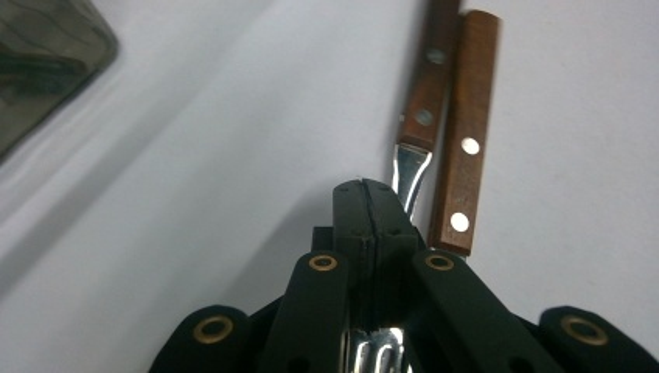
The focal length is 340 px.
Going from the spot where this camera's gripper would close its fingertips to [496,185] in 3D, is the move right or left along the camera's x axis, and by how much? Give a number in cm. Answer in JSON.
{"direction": "right", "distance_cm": 5.1}

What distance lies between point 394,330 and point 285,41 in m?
0.109

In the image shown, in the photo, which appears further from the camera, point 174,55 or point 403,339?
point 174,55

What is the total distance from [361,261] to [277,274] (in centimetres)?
4.0

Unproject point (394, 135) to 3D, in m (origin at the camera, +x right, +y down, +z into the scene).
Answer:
(0.024, -0.019, 0.124)

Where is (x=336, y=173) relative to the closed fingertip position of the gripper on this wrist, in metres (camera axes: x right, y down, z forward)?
(-0.007, -0.012, 0.005)

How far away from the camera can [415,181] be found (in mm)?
119

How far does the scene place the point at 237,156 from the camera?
0.383 ft

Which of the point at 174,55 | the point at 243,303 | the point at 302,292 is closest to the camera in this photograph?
the point at 302,292

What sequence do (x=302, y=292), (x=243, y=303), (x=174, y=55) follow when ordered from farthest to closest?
(x=174, y=55), (x=243, y=303), (x=302, y=292)

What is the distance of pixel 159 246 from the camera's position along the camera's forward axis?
0.348ft

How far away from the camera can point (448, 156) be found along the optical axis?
0.115 m

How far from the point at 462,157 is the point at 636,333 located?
8.3 cm

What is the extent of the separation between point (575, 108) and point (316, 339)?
0.470 feet

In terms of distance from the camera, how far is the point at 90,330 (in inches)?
3.85

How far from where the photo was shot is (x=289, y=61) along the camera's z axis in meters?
0.129

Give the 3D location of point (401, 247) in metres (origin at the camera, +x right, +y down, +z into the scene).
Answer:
(0.016, 0.014, 0.077)

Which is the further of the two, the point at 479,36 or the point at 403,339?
the point at 479,36

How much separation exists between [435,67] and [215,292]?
0.109 metres

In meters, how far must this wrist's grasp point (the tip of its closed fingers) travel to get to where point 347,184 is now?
0.010

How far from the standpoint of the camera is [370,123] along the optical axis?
4.92 inches

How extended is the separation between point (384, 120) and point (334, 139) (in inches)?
0.81

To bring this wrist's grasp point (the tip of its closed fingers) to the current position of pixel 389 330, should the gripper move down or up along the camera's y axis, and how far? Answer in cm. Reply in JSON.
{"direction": "down", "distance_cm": 2.9}

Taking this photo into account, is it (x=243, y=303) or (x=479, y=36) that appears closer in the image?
(x=243, y=303)

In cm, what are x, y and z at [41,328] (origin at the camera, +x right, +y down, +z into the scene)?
(-8.3, 4.1, 9.7)

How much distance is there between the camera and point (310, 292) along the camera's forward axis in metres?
0.062

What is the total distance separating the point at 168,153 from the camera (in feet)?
0.376
